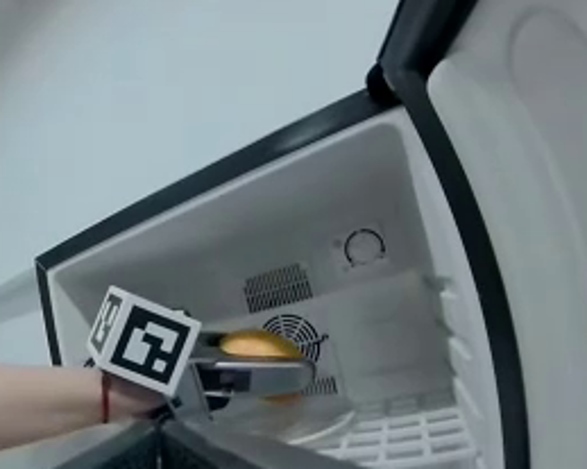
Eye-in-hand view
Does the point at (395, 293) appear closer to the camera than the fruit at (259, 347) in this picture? no
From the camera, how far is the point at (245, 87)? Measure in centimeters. 96.2 cm
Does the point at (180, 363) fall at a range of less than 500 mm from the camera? yes
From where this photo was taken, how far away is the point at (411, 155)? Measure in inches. 9.2 in
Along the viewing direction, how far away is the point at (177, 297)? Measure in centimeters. 48.5 cm
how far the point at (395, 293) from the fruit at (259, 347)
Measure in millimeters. 181 mm
